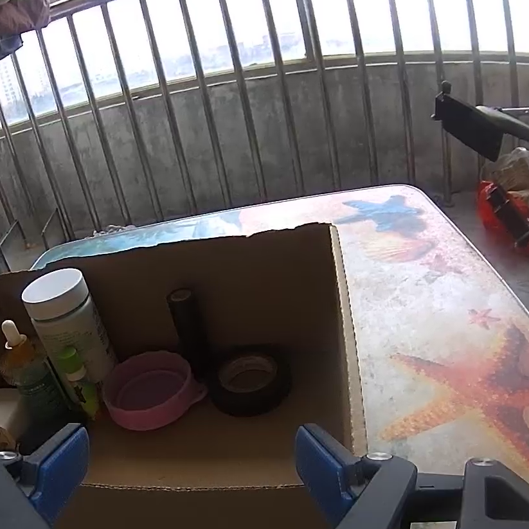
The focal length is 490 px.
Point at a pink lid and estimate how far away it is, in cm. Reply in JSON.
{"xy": [152, 389], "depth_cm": 41.8}
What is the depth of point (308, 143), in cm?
153.9
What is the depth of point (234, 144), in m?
1.606
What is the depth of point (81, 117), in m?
1.654
